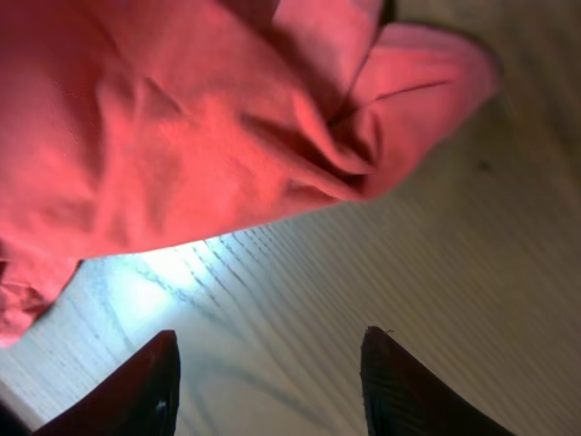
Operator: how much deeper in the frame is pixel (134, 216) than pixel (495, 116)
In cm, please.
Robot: 3.1 cm
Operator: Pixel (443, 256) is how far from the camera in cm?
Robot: 21.1 cm
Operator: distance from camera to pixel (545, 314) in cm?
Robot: 21.3 cm
